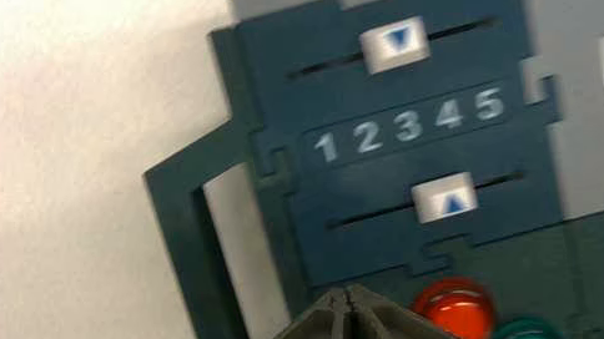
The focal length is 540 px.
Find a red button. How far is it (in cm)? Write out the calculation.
Pixel: (454, 304)
Edge pixels: (427, 288), (493, 324)
Apparent size = √((493 − 427)² + (324 − 288)²) = 75 px
Physical size ≈ 2.8 cm
Distance from the camera = focal length × physical size ÷ apparent size = 540 × 2.8 ÷ 75 = 20.2 cm
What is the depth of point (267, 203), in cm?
20.6
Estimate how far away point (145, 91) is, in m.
0.28
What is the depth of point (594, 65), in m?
0.20
